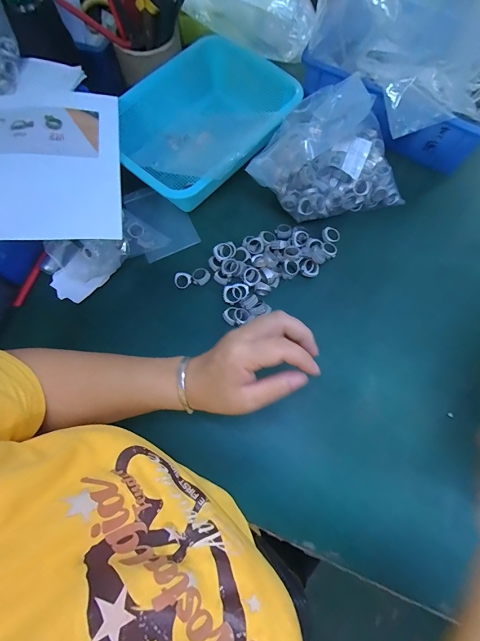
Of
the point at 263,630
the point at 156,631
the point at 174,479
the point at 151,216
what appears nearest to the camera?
the point at 156,631

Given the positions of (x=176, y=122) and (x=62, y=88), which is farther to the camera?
(x=176, y=122)

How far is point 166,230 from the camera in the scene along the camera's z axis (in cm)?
46.5

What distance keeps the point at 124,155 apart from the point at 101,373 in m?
0.291

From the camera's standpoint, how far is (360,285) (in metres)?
0.440

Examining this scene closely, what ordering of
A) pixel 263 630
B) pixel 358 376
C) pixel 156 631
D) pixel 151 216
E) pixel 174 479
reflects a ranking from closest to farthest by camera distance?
pixel 156 631 < pixel 263 630 < pixel 174 479 < pixel 358 376 < pixel 151 216

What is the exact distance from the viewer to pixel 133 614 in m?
0.170

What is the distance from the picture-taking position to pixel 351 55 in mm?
430

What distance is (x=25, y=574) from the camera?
148 mm

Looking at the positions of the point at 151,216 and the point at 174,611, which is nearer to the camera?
the point at 174,611

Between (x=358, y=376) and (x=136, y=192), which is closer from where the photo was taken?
(x=358, y=376)

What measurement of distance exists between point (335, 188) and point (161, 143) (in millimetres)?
260

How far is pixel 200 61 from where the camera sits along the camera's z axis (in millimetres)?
474

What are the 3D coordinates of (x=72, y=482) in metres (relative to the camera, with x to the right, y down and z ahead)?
(-0.104, 0.100, 0.198)

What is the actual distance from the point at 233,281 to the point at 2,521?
335mm

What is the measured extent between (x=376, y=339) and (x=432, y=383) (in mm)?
84

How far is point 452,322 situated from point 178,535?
15.84 inches

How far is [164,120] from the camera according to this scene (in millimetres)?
477

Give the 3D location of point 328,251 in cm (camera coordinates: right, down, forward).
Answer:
(12.3, -9.5, 44.2)

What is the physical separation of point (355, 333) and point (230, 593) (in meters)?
0.310

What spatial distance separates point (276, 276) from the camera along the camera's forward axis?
0.431 metres

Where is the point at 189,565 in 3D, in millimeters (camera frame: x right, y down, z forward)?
(-34, 162, 212)

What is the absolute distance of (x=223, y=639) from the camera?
0.190m
